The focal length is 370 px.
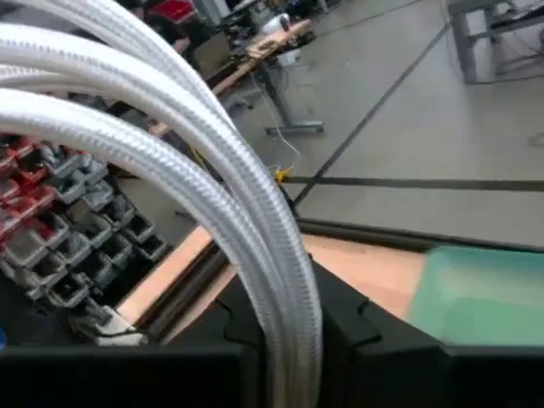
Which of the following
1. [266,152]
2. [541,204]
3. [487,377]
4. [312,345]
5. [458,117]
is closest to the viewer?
[487,377]

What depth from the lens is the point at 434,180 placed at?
1966 millimetres

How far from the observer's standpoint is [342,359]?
64 mm

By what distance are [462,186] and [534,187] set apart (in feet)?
0.895

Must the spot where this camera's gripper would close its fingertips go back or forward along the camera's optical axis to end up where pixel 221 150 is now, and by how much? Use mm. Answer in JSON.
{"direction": "back", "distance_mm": 42}

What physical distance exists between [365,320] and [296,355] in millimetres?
14

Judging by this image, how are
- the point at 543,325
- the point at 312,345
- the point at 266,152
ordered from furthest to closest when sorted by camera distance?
the point at 266,152 → the point at 543,325 → the point at 312,345

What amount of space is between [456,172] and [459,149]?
0.223 m

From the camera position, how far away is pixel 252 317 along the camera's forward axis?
6.6 cm

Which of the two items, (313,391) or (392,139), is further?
(392,139)

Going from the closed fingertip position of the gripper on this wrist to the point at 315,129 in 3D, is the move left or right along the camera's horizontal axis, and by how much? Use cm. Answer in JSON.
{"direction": "right", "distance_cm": 33.4}

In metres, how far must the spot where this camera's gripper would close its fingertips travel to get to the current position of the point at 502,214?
1.804

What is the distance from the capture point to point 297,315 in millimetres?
64

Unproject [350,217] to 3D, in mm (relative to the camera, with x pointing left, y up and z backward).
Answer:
(-412, -69, -1997)

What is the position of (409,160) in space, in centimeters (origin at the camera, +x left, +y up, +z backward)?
(-78.5, 25.1, -219.0)

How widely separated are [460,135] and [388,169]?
45.3 centimetres

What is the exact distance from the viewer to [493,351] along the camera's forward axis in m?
0.037

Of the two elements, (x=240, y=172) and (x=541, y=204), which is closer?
(x=240, y=172)

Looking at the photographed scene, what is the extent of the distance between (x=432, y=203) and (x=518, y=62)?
143.4cm

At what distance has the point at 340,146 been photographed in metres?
2.581

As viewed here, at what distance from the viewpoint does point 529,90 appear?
229.5 cm

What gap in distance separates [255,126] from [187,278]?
277.9 cm

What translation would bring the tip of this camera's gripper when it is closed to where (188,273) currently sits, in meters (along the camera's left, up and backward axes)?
(0.148, -0.103, -0.525)

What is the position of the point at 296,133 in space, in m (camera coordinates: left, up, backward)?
(-0.191, 0.582, -3.052)

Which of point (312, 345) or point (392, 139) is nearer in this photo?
point (312, 345)

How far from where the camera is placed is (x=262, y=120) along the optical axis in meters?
3.295

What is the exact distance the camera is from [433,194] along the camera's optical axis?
1.896m
